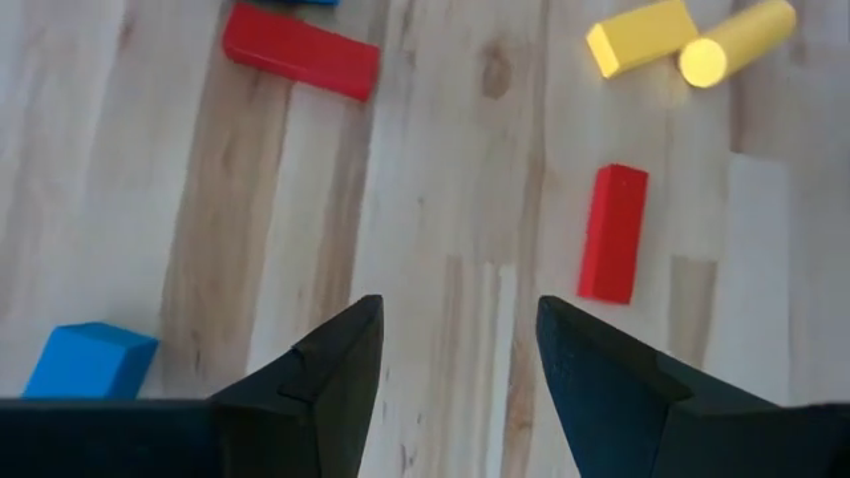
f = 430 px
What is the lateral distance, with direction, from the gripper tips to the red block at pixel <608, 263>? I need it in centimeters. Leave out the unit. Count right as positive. 8.8
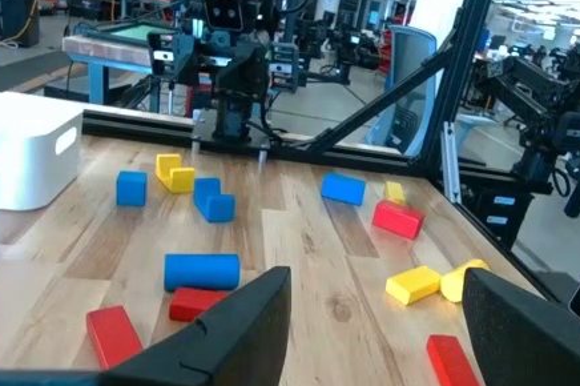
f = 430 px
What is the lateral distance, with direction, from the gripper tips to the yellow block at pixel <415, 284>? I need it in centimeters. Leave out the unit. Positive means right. 5.9
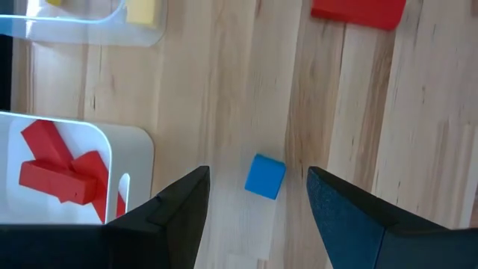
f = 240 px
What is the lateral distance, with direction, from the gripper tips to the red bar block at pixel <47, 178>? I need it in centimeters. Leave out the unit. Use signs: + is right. -20.7
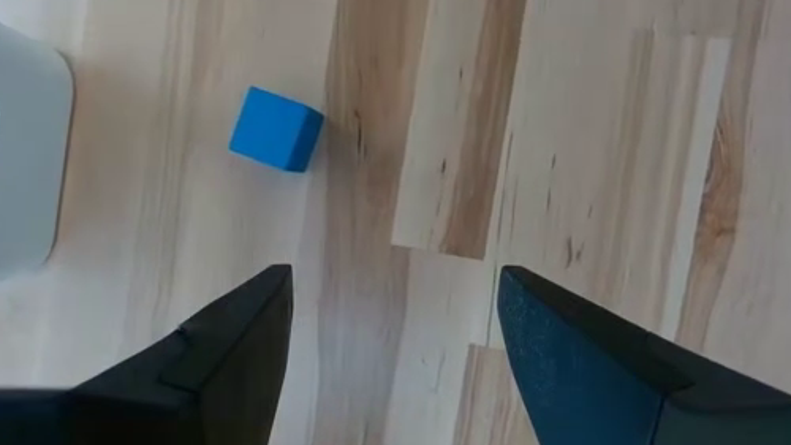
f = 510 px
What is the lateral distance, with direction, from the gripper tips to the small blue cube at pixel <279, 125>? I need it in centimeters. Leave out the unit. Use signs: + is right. -4.5
